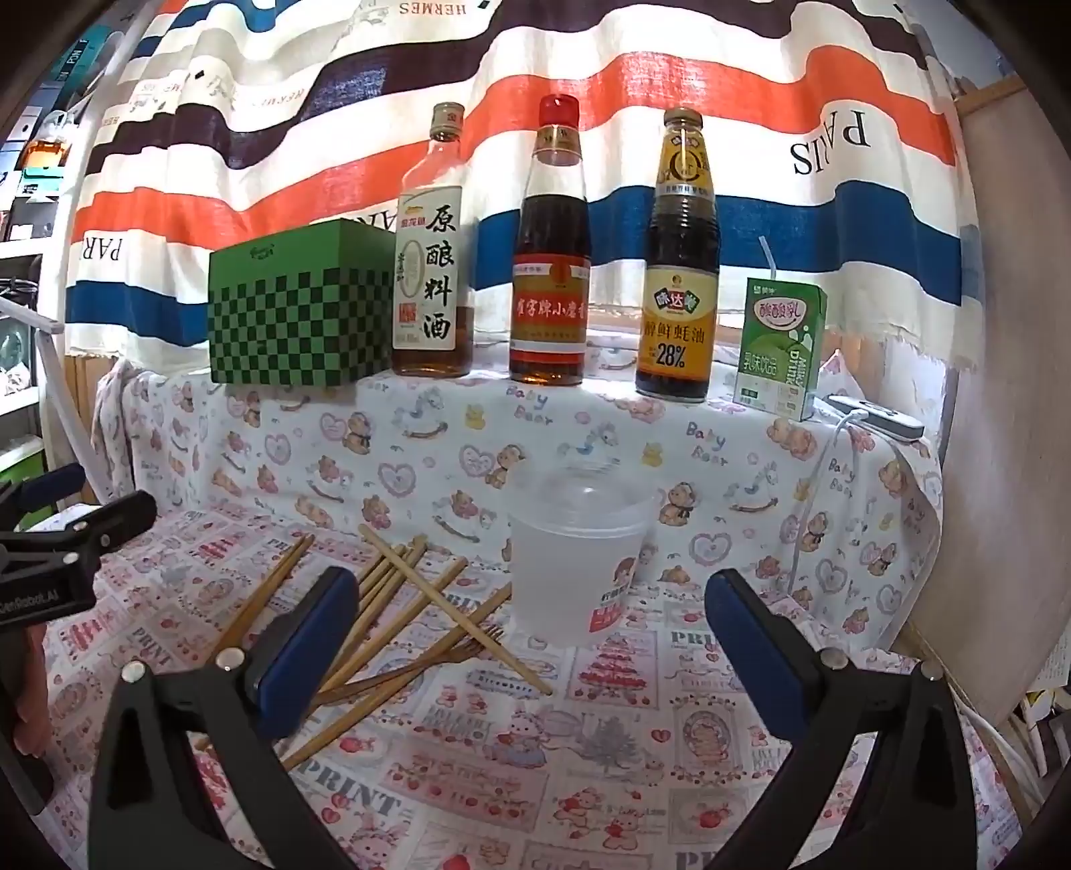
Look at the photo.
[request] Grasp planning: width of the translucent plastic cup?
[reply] about 74mm
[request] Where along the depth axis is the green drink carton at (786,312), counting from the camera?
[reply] about 259mm
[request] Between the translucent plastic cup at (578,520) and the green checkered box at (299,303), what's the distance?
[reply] about 264mm
